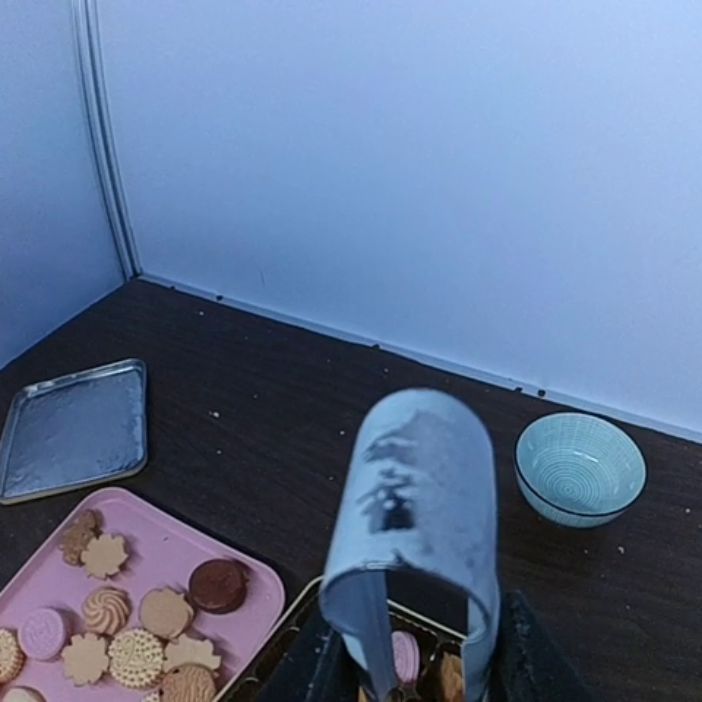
**Which direction in the camera image, left or right, would you advise sending the gripper so it ends up nearer the pink cookie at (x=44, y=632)?**
Left

**With the camera held level facing north, which way from centre lies the pink cookie, west or east?**
West

